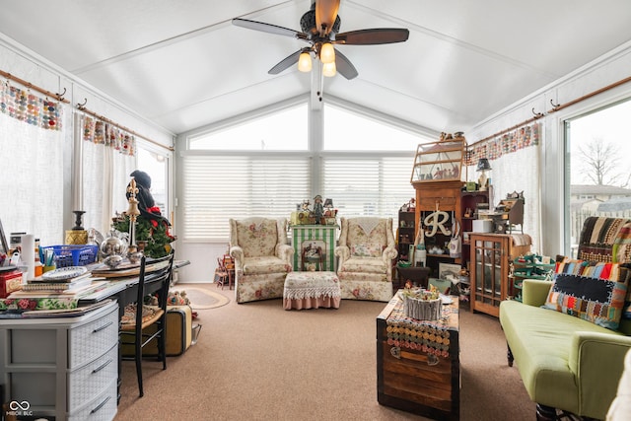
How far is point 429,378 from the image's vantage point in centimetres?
169

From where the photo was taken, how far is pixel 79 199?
9.41 ft

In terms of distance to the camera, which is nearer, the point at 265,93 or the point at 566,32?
the point at 566,32

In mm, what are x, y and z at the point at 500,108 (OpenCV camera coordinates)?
(2435, -1337, 3854)

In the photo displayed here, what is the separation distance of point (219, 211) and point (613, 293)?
15.8 feet

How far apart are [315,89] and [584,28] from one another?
334 centimetres

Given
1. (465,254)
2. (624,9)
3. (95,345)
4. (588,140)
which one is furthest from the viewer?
(465,254)

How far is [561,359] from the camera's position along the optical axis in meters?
1.36

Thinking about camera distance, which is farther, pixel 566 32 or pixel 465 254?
pixel 465 254

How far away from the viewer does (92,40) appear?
2508 mm

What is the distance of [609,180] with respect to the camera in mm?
2688

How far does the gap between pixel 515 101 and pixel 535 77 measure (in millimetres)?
560

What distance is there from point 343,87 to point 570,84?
2.80 metres

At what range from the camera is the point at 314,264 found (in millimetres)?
4379

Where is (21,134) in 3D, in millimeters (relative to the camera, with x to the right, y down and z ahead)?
(-2346, -605, 2332)

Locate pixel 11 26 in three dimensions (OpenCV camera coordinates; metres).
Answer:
(-2.24, -1.36, 2.15)

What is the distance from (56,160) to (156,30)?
1484 mm

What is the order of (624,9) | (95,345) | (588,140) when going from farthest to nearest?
(588,140), (624,9), (95,345)

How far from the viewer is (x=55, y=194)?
105 inches

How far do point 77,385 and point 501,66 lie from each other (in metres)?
4.17

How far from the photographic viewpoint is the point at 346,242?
455cm

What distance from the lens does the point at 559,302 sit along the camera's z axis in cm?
202
